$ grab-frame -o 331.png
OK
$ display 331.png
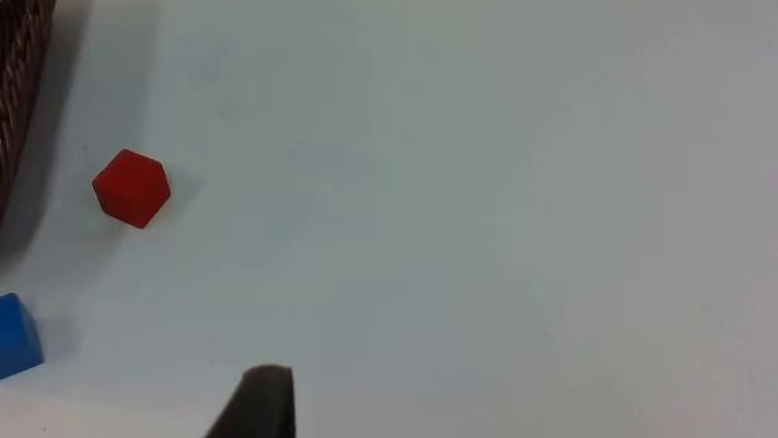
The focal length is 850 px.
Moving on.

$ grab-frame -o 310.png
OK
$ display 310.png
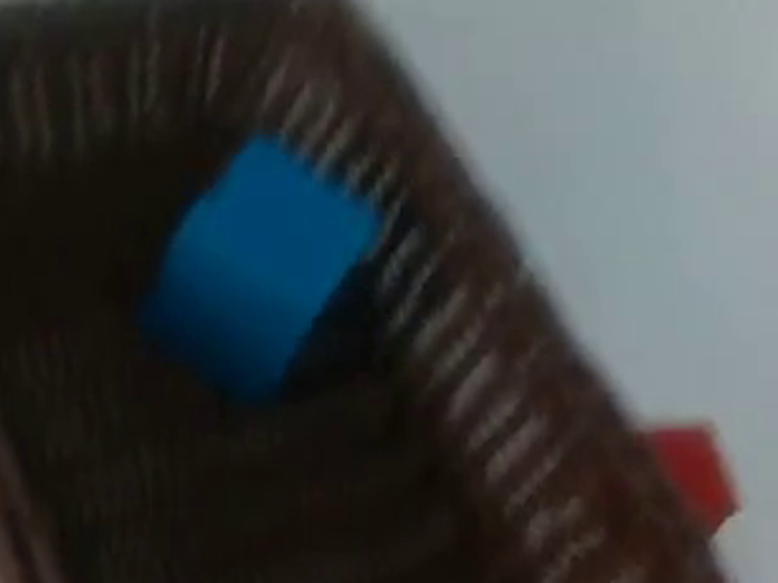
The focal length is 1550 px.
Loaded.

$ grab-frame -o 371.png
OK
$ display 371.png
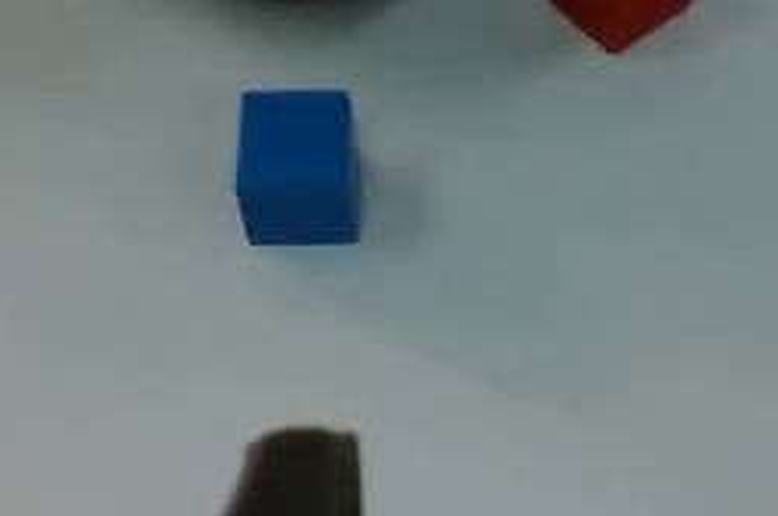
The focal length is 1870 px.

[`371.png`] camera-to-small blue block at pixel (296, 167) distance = 45.6 centimeters.
